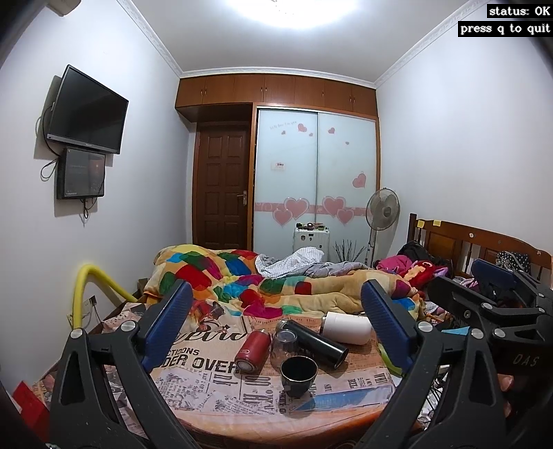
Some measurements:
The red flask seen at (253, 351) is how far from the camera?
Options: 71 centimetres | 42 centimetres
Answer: 42 centimetres
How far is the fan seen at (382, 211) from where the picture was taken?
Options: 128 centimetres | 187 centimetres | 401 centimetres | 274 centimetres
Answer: 187 centimetres
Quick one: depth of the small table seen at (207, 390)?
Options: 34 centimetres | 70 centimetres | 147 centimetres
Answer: 34 centimetres
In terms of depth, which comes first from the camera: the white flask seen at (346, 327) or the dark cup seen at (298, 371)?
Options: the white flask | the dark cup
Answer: the dark cup
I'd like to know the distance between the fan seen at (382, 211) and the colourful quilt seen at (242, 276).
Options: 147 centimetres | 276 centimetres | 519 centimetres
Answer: 147 centimetres
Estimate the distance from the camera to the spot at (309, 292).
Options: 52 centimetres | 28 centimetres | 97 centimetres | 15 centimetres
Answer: 97 centimetres
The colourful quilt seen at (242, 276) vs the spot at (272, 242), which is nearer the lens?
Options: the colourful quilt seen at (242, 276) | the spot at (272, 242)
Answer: the colourful quilt seen at (242, 276)
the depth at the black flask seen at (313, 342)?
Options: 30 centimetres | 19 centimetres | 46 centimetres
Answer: 46 centimetres
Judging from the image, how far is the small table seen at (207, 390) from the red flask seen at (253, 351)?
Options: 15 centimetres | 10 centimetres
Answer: 15 centimetres
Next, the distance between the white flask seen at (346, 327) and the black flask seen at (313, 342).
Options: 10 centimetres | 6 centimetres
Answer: 10 centimetres
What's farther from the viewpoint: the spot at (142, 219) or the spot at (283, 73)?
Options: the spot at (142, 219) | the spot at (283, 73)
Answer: the spot at (283, 73)
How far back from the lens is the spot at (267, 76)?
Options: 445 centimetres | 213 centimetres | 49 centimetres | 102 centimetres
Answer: 213 centimetres
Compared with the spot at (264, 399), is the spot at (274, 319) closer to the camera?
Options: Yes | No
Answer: No
